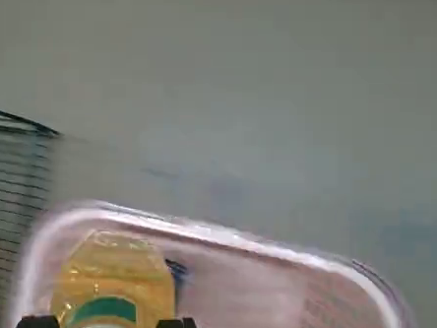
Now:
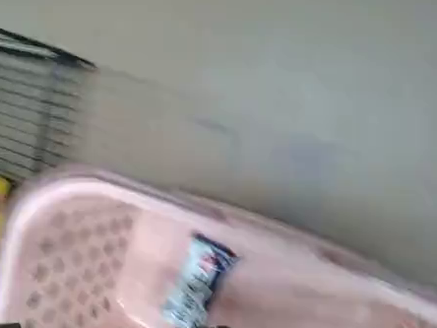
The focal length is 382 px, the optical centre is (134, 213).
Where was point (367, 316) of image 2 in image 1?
[288, 299]
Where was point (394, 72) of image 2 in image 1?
[274, 127]
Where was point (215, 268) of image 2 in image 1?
[174, 279]
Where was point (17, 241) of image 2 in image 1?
[36, 260]
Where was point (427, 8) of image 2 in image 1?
[285, 87]
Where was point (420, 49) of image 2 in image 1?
[286, 112]
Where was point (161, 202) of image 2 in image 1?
[142, 217]
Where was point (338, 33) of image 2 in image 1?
[235, 104]
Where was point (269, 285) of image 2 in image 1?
[215, 287]
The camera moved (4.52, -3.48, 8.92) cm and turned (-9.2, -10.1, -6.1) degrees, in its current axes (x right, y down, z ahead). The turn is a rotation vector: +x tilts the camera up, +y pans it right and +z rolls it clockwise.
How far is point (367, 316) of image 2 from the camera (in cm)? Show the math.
Same point in image 1: (288, 299)
Lens distortion: small
Without the rotation = (288, 299) rotated by (9.2, 10.1, 6.1) degrees = (360, 261)
Parallax in y = 261 − 316 = -55 px
Pixels from centre = 261 − 213 = 48 px
Depth = (focal length × move down − pixels from centre × move ahead) / parallax = (382 × (-3.48) − 48 × 8.92) / (-55) = (-1329.36 − 428.16) / (-55) = -1757.52 / (-55) = 32.0 cm
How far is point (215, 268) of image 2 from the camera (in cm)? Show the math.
Same point in image 1: (174, 279)
Lens distortion: small
Without the rotation = (174, 279) rotated by (9.2, 10.1, 6.1) degrees = (239, 226)
Parallax in y = 226 − 268 = -42 px
Pixels from centre = 226 − 213 = 13 px
Depth = (focal length × move down − pixels from centre × move ahead) / parallax = (382 × (-3.48) − 13 × 8.92) / (-42) = (-1329.36 − 115.96) / (-42) = -1445.32 / (-42) = 34.4 cm
